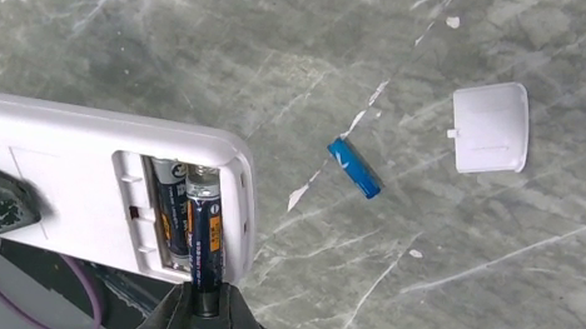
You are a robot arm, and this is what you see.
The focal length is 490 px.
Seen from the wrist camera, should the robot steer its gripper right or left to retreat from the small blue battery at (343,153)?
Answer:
Left
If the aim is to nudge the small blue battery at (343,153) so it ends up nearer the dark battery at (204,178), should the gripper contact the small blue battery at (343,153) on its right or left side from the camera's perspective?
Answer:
Right
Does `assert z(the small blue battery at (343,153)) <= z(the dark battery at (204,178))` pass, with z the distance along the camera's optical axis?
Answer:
No
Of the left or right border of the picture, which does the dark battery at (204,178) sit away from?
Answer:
Right
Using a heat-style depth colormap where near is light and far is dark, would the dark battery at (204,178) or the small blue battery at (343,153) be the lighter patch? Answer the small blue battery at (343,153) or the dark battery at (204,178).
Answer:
The dark battery
